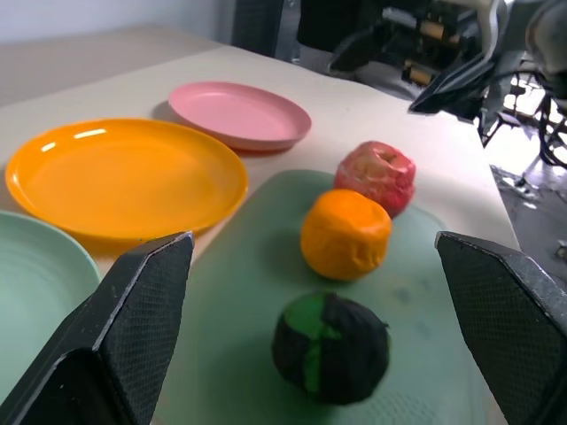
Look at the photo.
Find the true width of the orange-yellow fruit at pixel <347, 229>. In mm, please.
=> 65 millimeters
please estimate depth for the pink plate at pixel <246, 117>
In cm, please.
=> 50.8 centimeters
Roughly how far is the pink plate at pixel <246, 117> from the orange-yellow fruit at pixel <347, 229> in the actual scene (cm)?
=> 31.7 centimeters
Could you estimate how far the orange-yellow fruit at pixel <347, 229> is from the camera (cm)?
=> 24.9 centimeters
